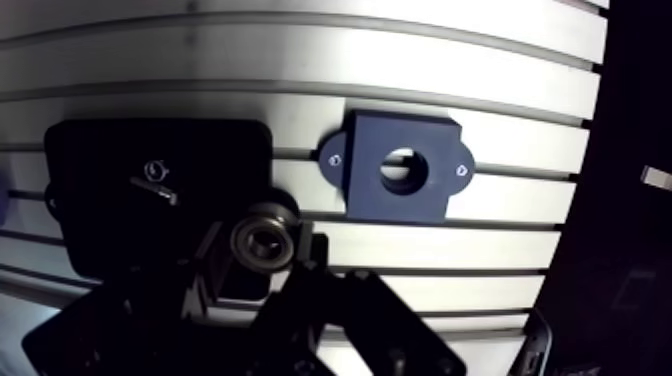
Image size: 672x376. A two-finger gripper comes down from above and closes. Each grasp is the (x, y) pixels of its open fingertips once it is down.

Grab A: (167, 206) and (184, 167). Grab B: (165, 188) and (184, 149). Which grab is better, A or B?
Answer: A

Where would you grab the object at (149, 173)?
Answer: [[135, 149], [193, 214]]

